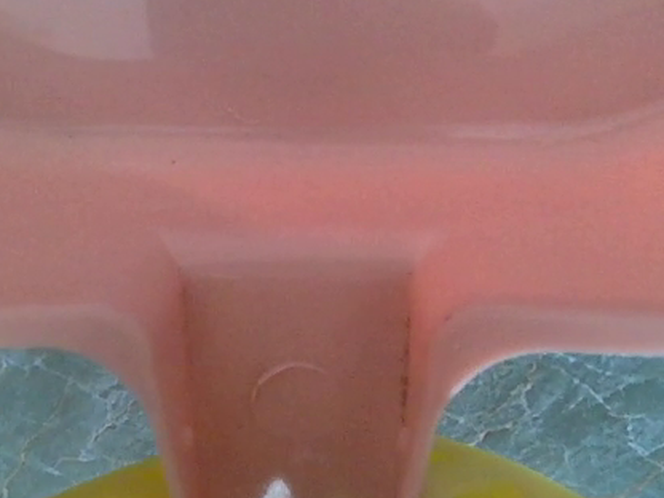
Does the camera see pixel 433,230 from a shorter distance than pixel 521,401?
Yep
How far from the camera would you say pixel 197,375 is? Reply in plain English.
The distance from the camera to pixel 197,375 is 6.3 centimetres.
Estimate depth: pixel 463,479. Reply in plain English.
Pixel 463,479 has a depth from the camera of 7.4 centimetres.
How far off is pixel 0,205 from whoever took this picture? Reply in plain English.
The distance from the camera to pixel 0,205 is 6.3 centimetres.
